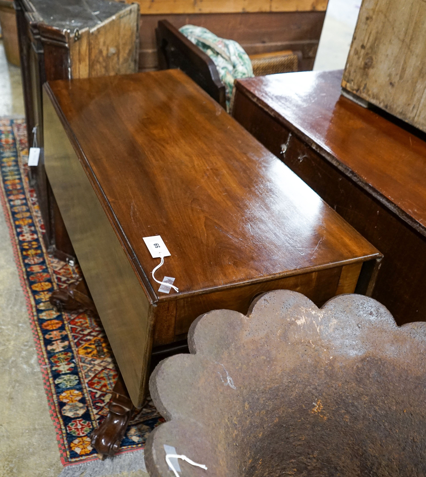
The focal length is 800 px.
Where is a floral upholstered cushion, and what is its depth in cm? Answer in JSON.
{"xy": [221, 55], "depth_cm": 316.6}
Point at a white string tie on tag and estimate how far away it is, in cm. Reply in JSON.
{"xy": [157, 280], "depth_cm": 173.9}
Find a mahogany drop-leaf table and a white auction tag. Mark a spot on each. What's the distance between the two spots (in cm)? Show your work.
Mahogany drop-leaf table: pixel (185, 204), depth ~ 197.2 cm
White auction tag: pixel (156, 246), depth ~ 182.4 cm
Gap in the image plane ~ 12.0 cm
Depth gap = 197.2 - 182.4 = 14.8 cm
Total distance = sqrt(gap in the image plane**2 + depth gap**2) = sqrt(12.0**2 + 14.8**2) = 19.1 cm
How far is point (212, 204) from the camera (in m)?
1.985
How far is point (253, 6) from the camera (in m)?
3.887
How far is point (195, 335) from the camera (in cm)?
161.7
